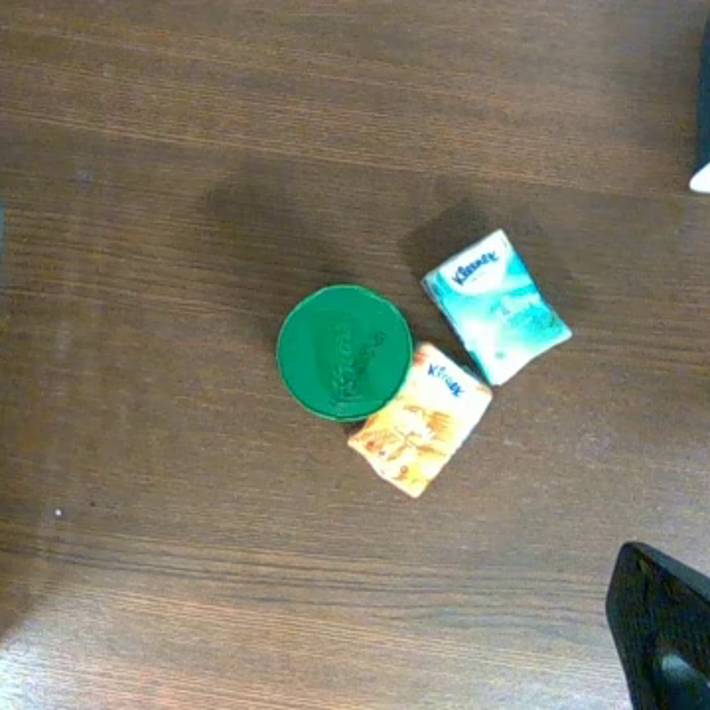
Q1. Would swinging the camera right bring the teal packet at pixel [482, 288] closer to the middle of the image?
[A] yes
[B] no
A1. A

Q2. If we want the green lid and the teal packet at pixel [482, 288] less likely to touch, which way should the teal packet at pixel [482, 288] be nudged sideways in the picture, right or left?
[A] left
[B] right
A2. B

